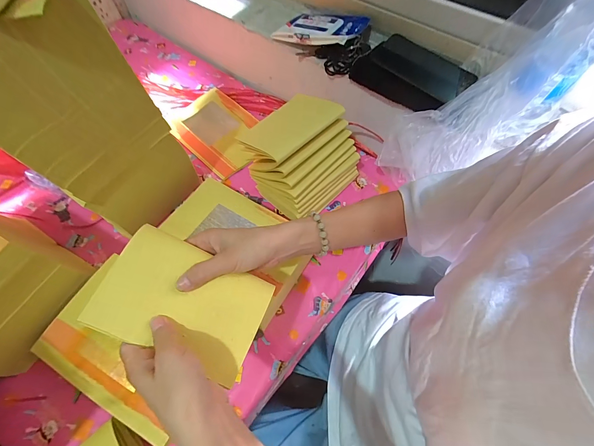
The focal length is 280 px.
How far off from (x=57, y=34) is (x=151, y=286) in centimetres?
26.6

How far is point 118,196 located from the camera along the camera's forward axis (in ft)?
1.37

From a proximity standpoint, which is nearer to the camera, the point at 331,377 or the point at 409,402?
the point at 409,402

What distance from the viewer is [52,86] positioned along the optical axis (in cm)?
29.2

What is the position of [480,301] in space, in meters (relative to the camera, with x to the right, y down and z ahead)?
(0.159, 0.068, 0.242)

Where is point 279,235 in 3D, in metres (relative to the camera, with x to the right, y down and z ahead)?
(-0.019, 0.014, 0.316)

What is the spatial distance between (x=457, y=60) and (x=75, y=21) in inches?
20.74

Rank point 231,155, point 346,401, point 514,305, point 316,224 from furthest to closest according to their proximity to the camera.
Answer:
point 231,155 → point 346,401 → point 316,224 → point 514,305

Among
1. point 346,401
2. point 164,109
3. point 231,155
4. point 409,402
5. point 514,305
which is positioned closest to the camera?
point 514,305

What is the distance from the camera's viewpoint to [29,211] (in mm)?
537

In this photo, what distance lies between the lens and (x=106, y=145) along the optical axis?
366mm

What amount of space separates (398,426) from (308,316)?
0.19m

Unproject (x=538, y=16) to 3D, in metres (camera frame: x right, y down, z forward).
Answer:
(0.296, -0.253, 0.342)

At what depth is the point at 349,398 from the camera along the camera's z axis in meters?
0.51

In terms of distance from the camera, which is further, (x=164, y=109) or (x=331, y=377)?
(x=164, y=109)

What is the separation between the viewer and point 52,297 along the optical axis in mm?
401

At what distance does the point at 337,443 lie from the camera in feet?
1.60

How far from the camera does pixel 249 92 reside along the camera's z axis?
679mm

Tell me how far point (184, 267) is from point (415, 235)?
31.0 centimetres

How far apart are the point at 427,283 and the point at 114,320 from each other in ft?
2.52

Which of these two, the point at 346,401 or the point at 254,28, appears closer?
the point at 346,401

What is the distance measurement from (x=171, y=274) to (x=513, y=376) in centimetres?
30.2

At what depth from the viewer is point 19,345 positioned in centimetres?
38.5
